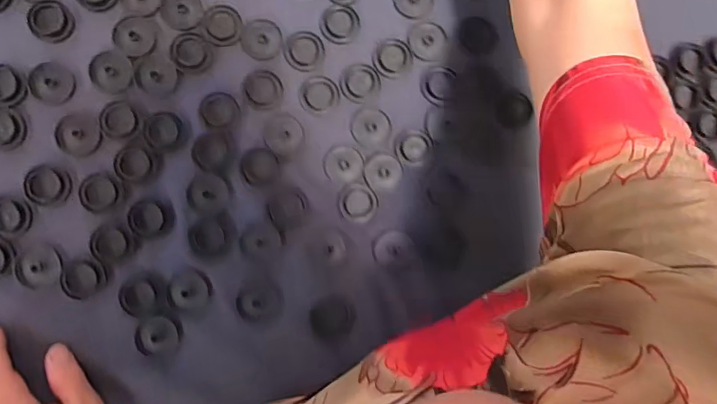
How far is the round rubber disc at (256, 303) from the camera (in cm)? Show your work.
Endpoints: (235, 300), (282, 300)
True span ≈ 3.8 cm
Apparent span = 282 - 235 = 47 px
Focal length ≈ 500 px
Depth = focal length * true span / apparent span = 500 * 3.8 / 47 = 40.4 cm
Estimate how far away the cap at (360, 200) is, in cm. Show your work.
Endpoints: (338, 203), (377, 203)
True span ≈ 3.3 cm
Apparent span = 377 - 338 = 39 px
Depth = focal length * true span / apparent span = 500 * 3.3 / 39 = 42.3 cm
